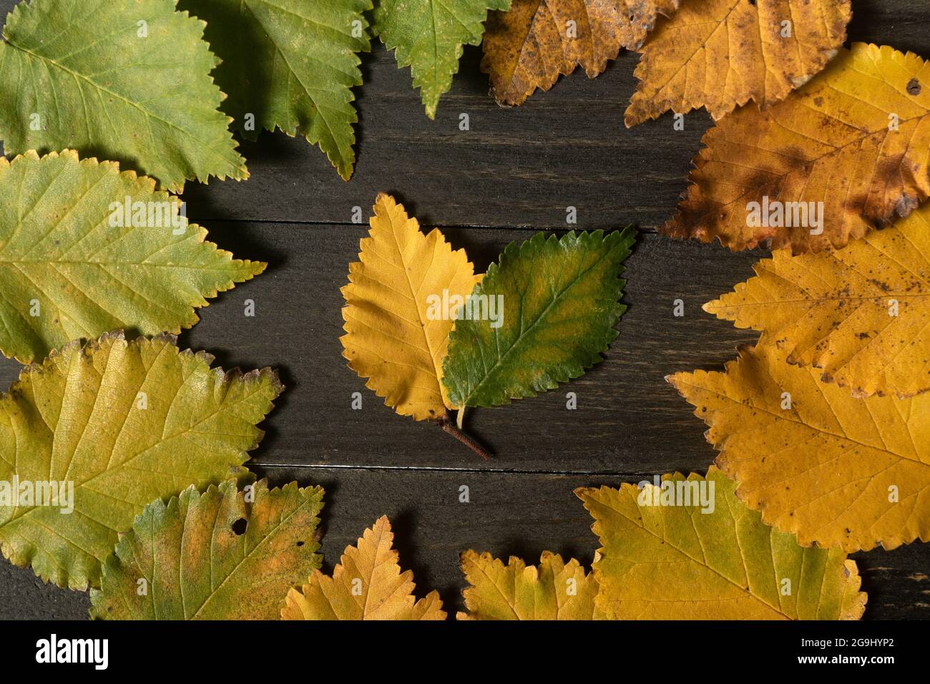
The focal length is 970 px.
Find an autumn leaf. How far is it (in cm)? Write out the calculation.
Pixel: (709, 557)
Edge pixels: (594, 529), (865, 596)
Size in pixels = √((865 − 594)² + (596 − 529)²) = 279 px
True size ≈ 6.5 cm
Distance = focal length × true size / size in pixels = 970 × 6.5 / 279 = 22.6 cm
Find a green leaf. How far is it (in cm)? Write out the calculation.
Pixel: (213, 554)
Edge pixels: (90, 594), (319, 523)
Size in pixels = √((319 − 90)² + (594 − 523)²) = 240 px
True size ≈ 5.7 cm
Distance = focal length × true size / size in pixels = 970 × 5.7 / 240 = 23.0 cm
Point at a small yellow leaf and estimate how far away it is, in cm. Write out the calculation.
Pixel: (403, 310)
Edge pixels: (398, 204), (403, 414)
Size in pixels = √((403 − 398)² + (414 − 204)²) = 210 px
True size ≈ 5.0 cm
Distance = focal length × true size / size in pixels = 970 × 5.0 / 210 = 23.1 cm
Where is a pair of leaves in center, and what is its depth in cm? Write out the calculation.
Pixel: (492, 320)
Edge pixels: (347, 325), (623, 306)
Size in pixels = √((623 − 347)² + (325 − 306)²) = 277 px
True size ≈ 6.6 cm
Distance = focal length × true size / size in pixels = 970 × 6.6 / 277 = 23.1 cm
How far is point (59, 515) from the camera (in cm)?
23.0
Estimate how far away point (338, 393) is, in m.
0.236
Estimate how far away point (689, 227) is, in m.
0.218
